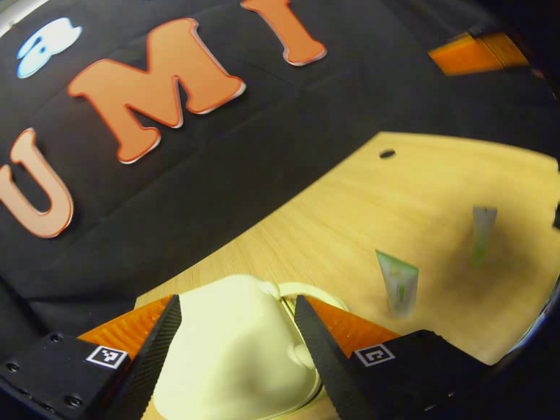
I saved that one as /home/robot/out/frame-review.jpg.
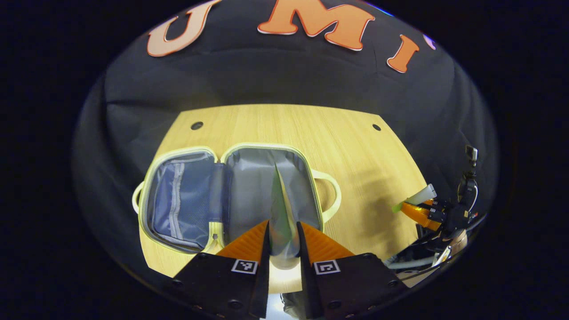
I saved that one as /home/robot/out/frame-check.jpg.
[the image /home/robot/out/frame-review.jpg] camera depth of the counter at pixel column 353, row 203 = 22 in
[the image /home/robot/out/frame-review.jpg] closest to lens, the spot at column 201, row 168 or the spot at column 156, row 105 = The spot at column 156, row 105
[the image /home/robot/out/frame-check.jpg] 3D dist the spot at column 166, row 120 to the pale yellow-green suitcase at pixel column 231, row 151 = 21 in
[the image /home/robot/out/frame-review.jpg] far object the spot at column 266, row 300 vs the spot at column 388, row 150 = The spot at column 388, row 150
